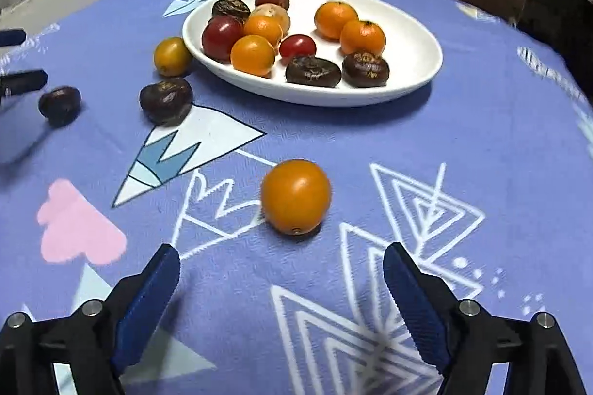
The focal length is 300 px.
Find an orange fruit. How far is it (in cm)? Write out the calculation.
Location: (296, 196)
Edge pixels: (296, 159), (296, 236)
Apparent size = 236 − 159 = 77 px
Physical size ≈ 3.8 cm
Depth = focal length × physical size ÷ apparent size = 300 × 3.8 ÷ 77 = 14.8 cm
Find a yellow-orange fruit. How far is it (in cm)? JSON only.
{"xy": [172, 56], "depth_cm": 23.6}
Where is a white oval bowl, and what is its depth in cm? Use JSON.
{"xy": [417, 65], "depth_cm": 25.3}
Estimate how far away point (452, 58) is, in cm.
30.2
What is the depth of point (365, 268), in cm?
14.4
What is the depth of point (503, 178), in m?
0.18
